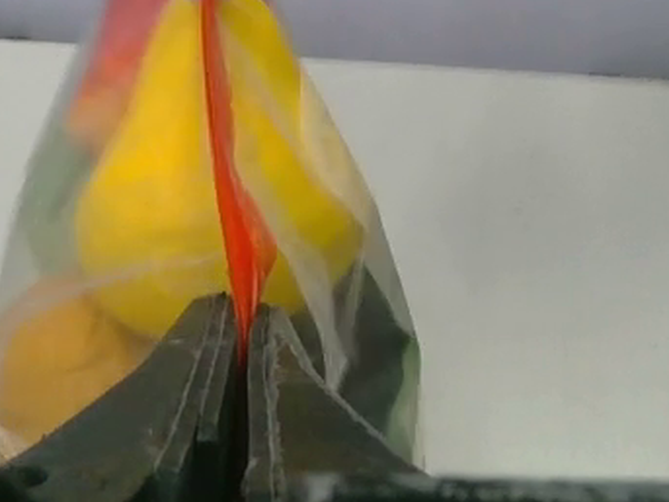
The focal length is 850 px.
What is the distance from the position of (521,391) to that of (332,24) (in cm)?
43.8

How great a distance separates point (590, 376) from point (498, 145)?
233 millimetres

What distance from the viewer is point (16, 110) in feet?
2.512

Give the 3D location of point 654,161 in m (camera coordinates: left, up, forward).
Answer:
(-0.250, 0.071, 0.682)

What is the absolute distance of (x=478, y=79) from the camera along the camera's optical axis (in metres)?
0.772

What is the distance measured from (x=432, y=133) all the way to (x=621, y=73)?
0.221m

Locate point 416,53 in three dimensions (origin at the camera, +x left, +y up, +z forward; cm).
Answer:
(-7.8, 19.3, 83.0)

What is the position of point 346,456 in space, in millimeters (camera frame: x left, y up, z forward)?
(-1, -19, 81)

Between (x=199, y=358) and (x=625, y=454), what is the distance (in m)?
0.441

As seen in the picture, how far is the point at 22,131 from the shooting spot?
74.2 centimetres

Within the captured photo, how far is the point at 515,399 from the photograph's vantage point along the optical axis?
52.6 centimetres

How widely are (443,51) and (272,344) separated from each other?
0.745m

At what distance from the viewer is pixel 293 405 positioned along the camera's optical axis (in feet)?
0.310

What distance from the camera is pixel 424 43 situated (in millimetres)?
819

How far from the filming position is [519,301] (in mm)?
581

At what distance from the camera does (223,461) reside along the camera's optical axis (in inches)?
3.88

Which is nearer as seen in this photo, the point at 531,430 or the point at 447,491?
the point at 447,491

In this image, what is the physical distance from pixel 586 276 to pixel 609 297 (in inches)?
0.90

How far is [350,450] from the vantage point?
0.082 m
